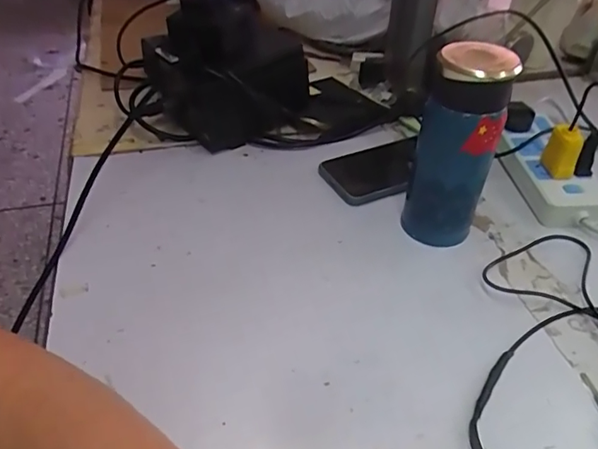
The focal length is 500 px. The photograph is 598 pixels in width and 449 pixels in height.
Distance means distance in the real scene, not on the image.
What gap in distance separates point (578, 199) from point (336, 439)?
326mm

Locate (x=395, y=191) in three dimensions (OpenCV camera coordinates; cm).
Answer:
(9.7, -3.3, 49.9)

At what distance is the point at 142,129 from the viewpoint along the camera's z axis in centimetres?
57.0

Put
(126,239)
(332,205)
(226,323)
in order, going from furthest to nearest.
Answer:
(332,205) > (126,239) > (226,323)

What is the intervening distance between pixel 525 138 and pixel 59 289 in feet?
1.60

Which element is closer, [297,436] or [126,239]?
[297,436]

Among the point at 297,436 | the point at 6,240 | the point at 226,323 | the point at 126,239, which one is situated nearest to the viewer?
the point at 297,436

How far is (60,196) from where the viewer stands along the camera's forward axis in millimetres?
1724

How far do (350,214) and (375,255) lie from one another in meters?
0.06

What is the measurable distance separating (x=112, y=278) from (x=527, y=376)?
32.7 centimetres

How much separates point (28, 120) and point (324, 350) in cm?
211.9

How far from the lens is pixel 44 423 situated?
0.801 feet

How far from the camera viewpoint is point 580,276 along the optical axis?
429 mm

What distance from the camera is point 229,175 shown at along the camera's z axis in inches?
20.80

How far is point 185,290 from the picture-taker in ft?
1.30

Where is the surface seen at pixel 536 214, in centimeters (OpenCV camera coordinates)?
(23.2, -1.0, 48.6)

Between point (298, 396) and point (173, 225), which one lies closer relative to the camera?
point (298, 396)

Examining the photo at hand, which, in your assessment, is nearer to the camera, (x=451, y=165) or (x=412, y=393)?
(x=412, y=393)

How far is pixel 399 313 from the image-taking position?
1.292 ft

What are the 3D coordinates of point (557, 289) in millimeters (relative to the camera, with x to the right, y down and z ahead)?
(220, 55, 422)

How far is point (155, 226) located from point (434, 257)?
0.831 ft

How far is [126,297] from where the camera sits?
39.5 cm

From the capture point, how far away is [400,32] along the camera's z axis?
0.64 meters
